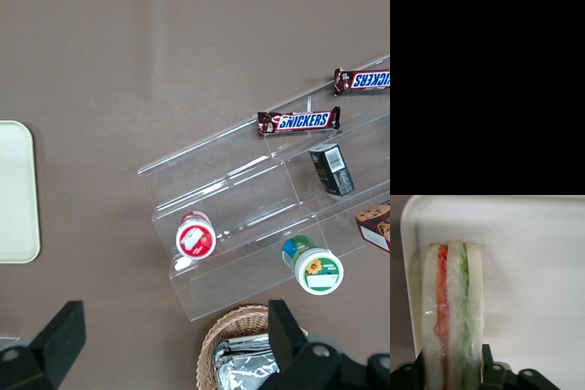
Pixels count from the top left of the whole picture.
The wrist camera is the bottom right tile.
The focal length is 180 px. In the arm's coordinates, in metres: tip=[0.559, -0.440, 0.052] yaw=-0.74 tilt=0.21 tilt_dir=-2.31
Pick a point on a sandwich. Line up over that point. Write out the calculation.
Sandwich: at (454, 307)
Where the gripper would land: (458, 352)
Gap right in the picture ≈ 0.000 m
Gap up in the picture ≈ 0.056 m
Picture right, in the arm's axes = (cos(yaw), sin(yaw)) = (cos(-0.74), sin(-0.74)) = (0.738, -0.674)
Picture up, in the arm's axes = (-sin(yaw), cos(yaw)) = (0.674, 0.738)
Move = gap right × picture right + gap up × picture up = 0.000 × (0.738, -0.674) + 0.056 × (0.674, 0.738) = (0.038, 0.041) m
Goal = tip + move = (0.559, -0.440) + (0.038, 0.041) = (0.597, -0.399) m
Length of the move = √(0.038² + 0.041²) = 0.056 m
Lined up to begin with (within 0.02 m)? 0.056 ≥ 0.02, so no
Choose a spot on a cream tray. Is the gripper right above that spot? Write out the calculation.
Cream tray: at (542, 275)
Where the gripper would land: (458, 352)
Gap right in the picture ≈ 0.088 m
Gap up in the picture ≈ 0.060 m
Picture right, in the arm's axes = (cos(yaw), sin(yaw)) = (cos(-0.74), sin(-0.74)) = (0.738, -0.674)
Picture up, in the arm's axes = (-sin(yaw), cos(yaw)) = (0.674, 0.738)
Move = gap right × picture right + gap up × picture up = 0.088 × (0.738, -0.674) + 0.060 × (0.674, 0.738) = (0.105, -0.015) m
Goal = tip + move = (0.559, -0.440) + (0.105, -0.015) = (0.664, -0.455) m
Length of the move = √(0.105² + (-0.015)²) = 0.106 m
Lined up (within 0.02 m)? 0.106 ≥ 0.02, so no
